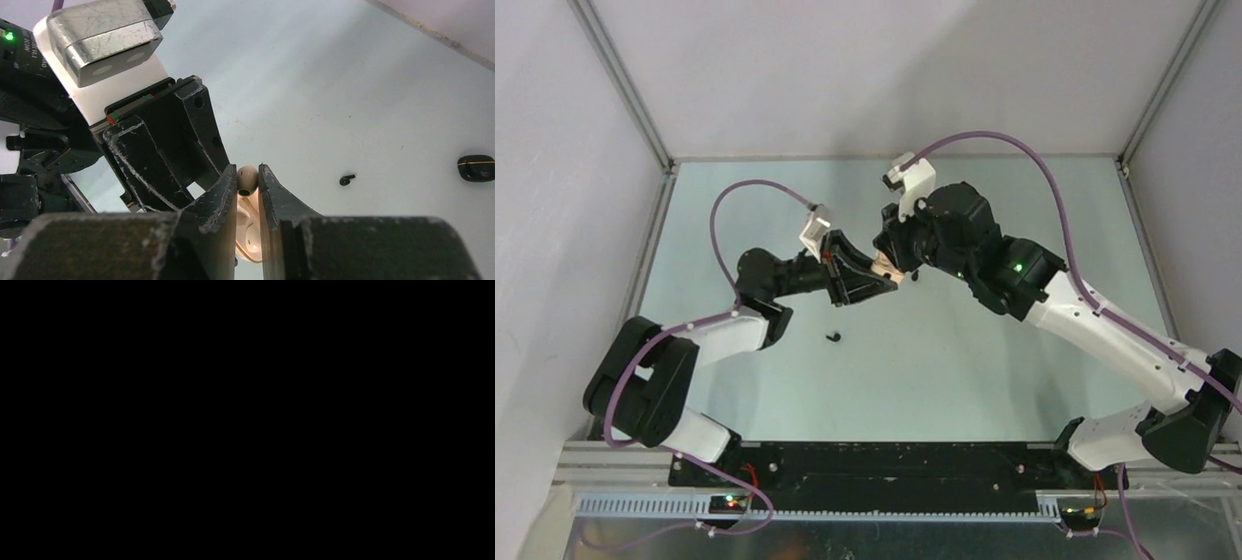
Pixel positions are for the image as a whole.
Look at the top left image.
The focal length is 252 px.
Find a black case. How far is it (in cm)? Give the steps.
Location: (475, 168)
Endpoints: (476, 154), (476, 182)
Span in pixels = 182 - 154 = 28 px
True span ~ 4.5 cm
Distance from the camera = focal length * true span / span in pixels = 252 * 4.5 / 28 = 40.5 cm
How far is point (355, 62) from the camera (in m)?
0.507
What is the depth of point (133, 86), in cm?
15.5
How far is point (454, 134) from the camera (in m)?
0.443
